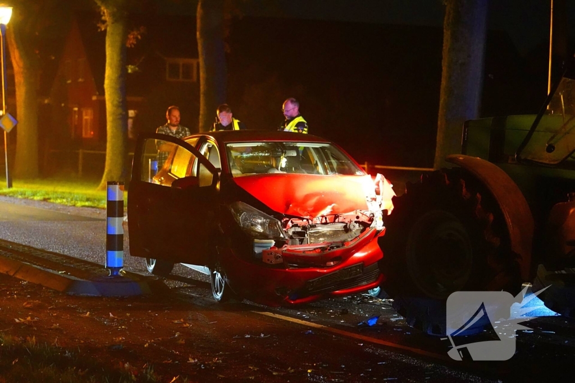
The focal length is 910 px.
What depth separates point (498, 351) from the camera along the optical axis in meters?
6.52

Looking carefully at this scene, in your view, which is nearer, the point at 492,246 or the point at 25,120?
the point at 492,246

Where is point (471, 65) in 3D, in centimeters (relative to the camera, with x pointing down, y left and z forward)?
(-201, -294, 1453)

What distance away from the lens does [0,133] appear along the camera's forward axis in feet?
161

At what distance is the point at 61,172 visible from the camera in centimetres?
3866

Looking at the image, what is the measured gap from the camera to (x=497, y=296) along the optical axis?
5.91 metres

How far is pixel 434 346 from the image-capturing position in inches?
264

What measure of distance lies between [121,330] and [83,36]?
48727 mm

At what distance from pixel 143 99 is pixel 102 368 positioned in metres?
47.1

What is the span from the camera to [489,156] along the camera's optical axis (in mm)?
6965

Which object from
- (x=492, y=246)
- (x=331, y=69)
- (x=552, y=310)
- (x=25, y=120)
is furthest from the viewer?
(x=331, y=69)

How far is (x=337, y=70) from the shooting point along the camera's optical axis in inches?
1869

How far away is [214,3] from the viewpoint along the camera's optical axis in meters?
22.5

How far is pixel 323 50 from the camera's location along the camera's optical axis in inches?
1906

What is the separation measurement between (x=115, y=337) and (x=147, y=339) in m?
0.26

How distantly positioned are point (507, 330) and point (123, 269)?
16.0 feet

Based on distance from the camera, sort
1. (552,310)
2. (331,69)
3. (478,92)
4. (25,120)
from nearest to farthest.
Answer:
(552,310) → (478,92) → (25,120) → (331,69)

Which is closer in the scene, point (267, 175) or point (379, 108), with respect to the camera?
point (267, 175)

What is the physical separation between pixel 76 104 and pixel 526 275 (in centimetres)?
5406

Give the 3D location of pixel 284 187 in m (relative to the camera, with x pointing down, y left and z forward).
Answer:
(-0.04, 0.03, 8.11)

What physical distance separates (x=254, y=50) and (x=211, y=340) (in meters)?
43.3

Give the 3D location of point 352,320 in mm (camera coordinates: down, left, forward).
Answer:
(1113, -559, 7844)
